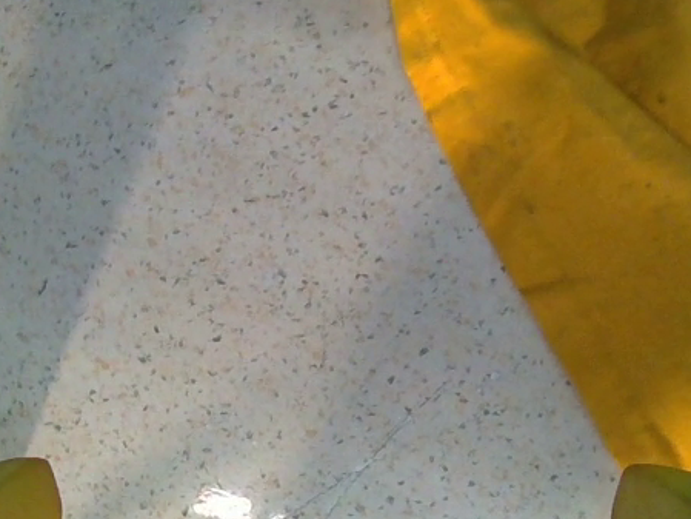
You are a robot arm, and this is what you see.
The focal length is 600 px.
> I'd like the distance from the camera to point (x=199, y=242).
267 mm.
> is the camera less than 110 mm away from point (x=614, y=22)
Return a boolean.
False
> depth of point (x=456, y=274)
258 mm.
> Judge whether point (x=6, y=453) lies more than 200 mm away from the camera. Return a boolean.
True
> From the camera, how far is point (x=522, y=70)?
250 mm.
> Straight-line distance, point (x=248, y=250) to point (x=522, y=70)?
138 mm.
